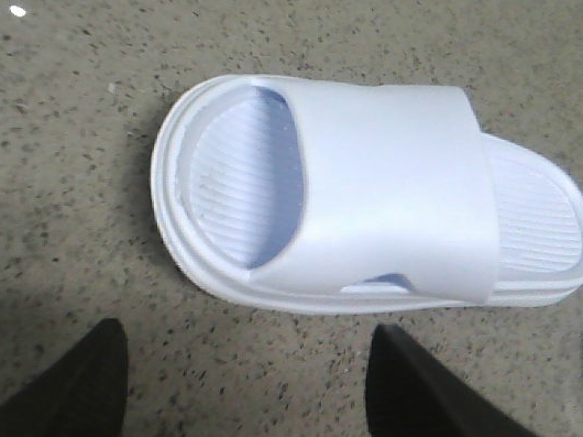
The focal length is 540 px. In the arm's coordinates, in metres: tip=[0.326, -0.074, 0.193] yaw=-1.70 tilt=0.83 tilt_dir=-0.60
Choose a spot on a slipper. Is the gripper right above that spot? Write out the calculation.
Slipper: at (315, 197)
Going straight down, the gripper lands at: (136, 376)
Offset right in the image ≈ 0.044 m
Offset up in the image ≈ 0.059 m
Image right, in the arm's axes = (cos(yaw), sin(yaw)) = (cos(-1.70), sin(-1.70)) = (-0.129, -0.992)
Image up, in the arm's axes = (-sin(yaw), cos(yaw)) = (0.992, -0.129)
Move = offset right × image right + offset up × image up = 0.044 × (-0.129, -0.992) + 0.059 × (0.992, -0.129) = (0.053, -0.051) m
New position = tip + move = (0.326, -0.074) + (0.053, -0.051) = (0.379, -0.125) m
Length of the move = √(0.053² + (-0.051)²) = 0.074 m
Lined up (within 0.02 m)? 0.074 ≥ 0.02, so no
